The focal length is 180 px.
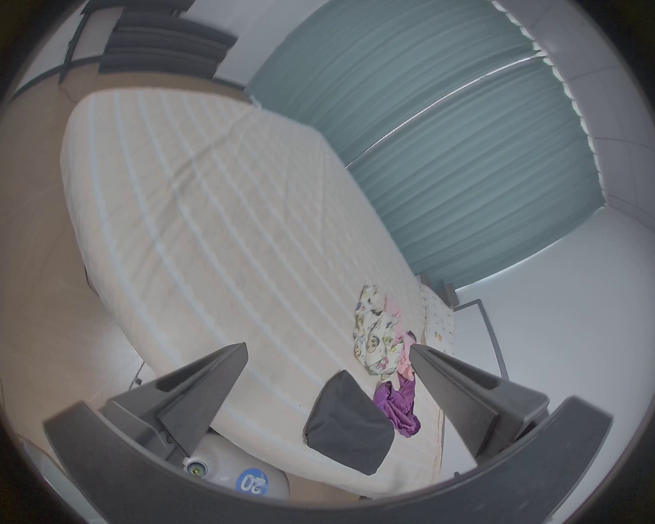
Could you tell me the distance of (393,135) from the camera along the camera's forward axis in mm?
1280

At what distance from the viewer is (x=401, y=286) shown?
1.028 metres

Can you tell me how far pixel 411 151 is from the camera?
128.9 centimetres

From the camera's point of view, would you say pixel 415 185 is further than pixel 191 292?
Yes

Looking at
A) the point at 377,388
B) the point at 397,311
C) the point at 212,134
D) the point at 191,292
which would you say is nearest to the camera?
the point at 191,292

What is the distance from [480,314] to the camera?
1.173 m

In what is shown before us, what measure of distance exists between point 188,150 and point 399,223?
168.3 cm

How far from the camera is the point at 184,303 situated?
0.230 m

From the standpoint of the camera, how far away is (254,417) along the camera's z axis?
0.225 metres

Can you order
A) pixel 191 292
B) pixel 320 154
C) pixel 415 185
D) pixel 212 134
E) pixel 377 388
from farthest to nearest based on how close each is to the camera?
1. pixel 415 185
2. pixel 320 154
3. pixel 377 388
4. pixel 212 134
5. pixel 191 292

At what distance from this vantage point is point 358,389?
392mm

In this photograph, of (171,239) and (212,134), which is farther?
(212,134)

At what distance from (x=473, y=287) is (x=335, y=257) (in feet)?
5.716

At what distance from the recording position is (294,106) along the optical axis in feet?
4.708

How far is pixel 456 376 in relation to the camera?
49 millimetres

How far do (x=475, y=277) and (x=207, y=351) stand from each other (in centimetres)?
218.9

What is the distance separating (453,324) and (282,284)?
1567 millimetres

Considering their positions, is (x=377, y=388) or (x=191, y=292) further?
(x=377, y=388)

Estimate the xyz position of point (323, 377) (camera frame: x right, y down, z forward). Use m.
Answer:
(-0.006, 0.268, 0.366)

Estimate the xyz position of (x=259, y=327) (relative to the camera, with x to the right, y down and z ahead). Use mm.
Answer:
(-126, 124, 315)

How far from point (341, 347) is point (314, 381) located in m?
0.133

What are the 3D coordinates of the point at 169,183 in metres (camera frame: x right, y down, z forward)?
(-0.312, -0.157, 0.264)

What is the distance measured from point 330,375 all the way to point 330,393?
0.049m
